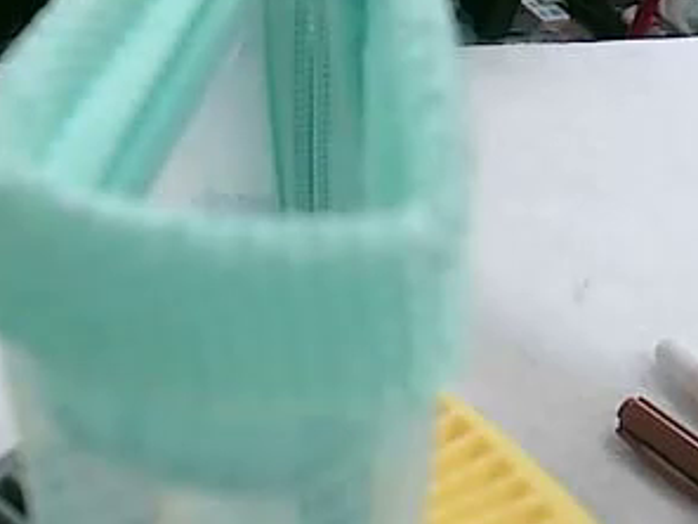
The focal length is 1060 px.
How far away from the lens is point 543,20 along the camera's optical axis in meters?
2.260

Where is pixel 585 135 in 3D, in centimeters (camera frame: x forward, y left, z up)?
(48.3, -10.3, 5.6)

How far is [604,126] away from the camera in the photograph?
49.1 cm

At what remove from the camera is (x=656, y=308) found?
0.399 meters

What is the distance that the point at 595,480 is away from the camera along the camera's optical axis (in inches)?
12.95

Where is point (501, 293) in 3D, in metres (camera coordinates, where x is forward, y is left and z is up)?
(0.389, -0.053, -0.011)

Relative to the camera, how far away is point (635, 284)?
0.407 m

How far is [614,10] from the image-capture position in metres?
2.311

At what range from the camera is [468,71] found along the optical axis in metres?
0.510

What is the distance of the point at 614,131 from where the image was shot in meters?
0.490

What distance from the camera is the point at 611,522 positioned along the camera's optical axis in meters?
0.318
